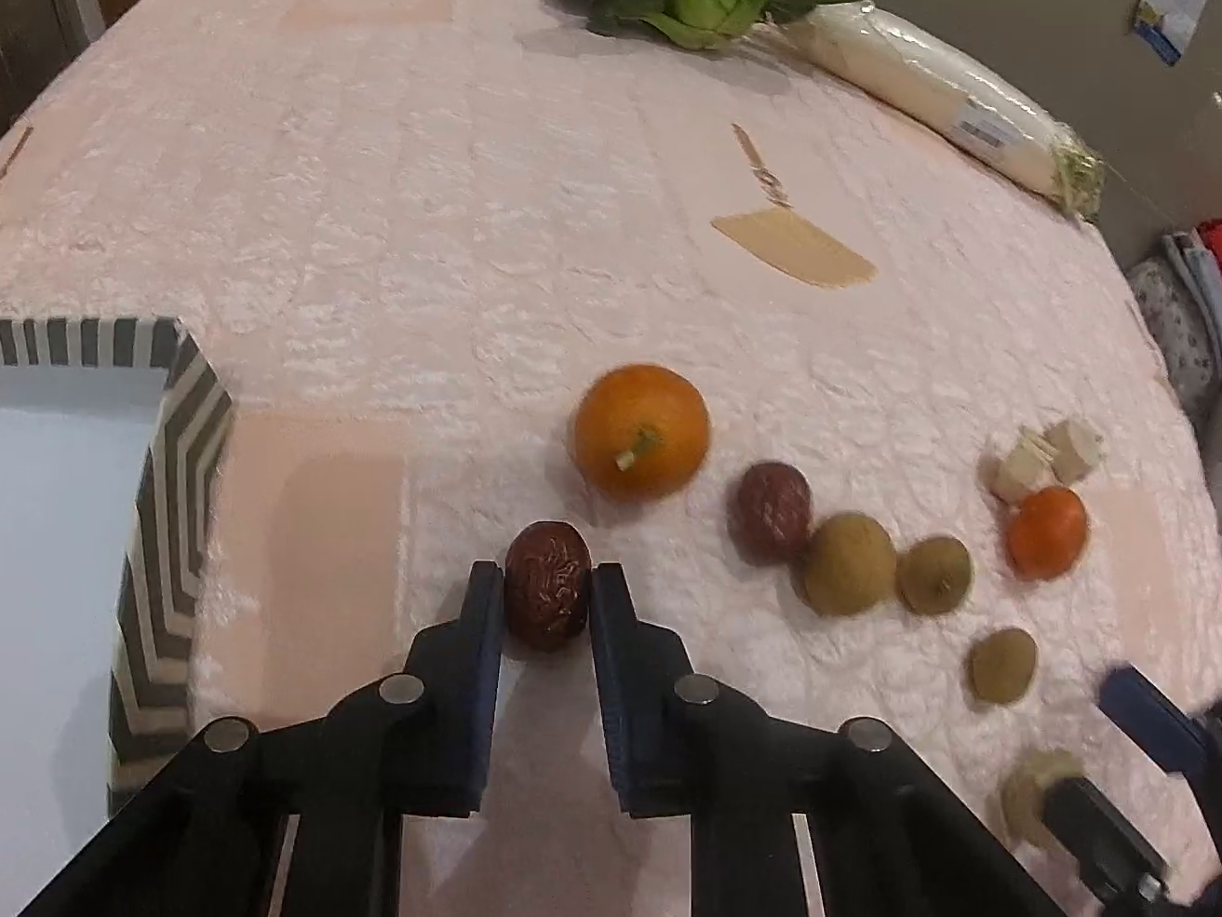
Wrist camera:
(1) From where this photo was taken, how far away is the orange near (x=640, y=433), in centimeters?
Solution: 12.3
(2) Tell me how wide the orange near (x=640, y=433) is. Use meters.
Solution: 0.031
